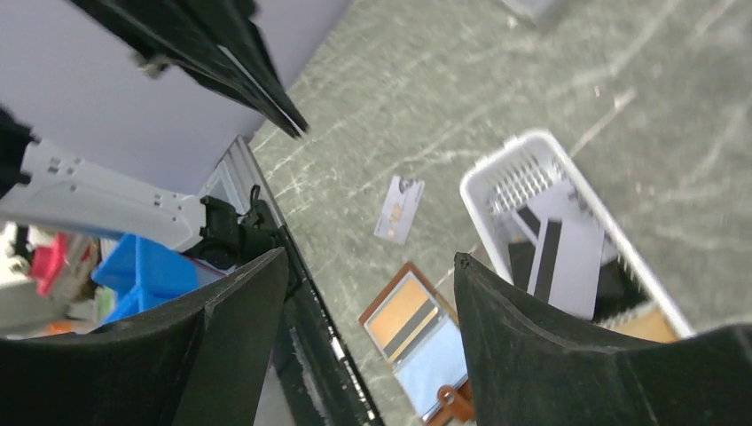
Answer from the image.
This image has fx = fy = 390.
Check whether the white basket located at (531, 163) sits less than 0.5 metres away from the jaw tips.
yes
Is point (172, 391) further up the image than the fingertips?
no
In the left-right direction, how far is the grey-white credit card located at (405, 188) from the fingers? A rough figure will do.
right 0.03 metres
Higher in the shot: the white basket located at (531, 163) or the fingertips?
the white basket located at (531, 163)
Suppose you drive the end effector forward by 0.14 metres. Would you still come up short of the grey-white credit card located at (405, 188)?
yes
